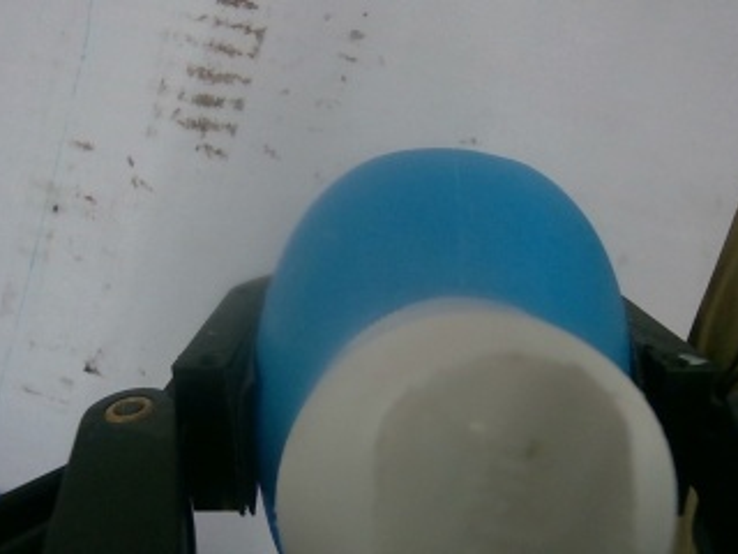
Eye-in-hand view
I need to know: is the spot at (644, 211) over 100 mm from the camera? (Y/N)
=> Y
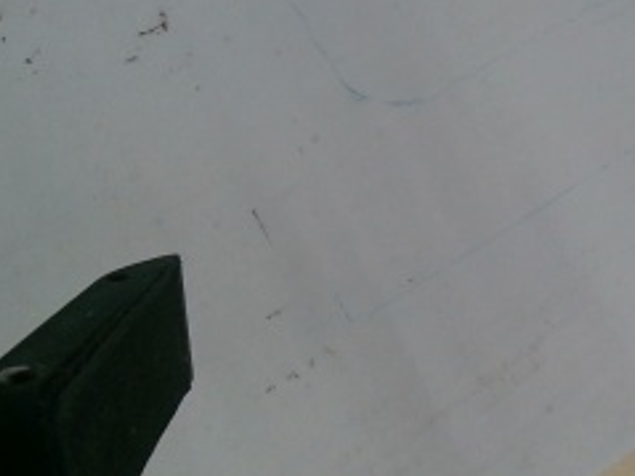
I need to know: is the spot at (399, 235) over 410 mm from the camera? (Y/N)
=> N
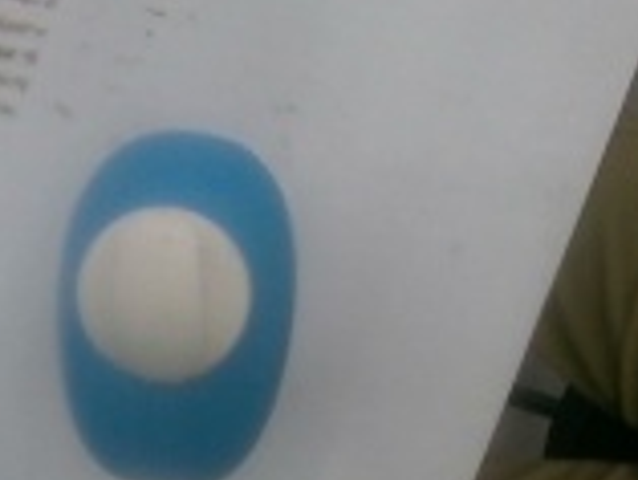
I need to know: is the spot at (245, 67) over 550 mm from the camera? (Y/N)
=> N
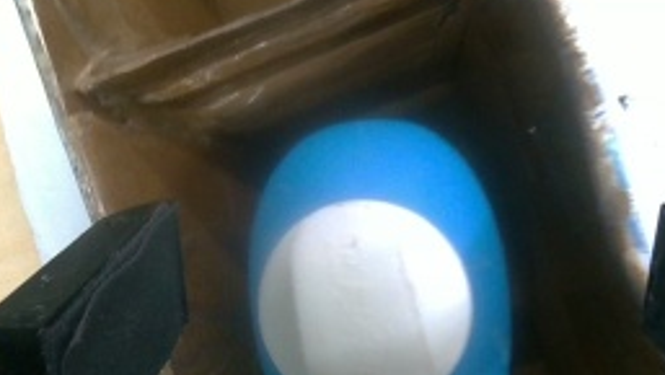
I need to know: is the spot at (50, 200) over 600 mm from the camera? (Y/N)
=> N
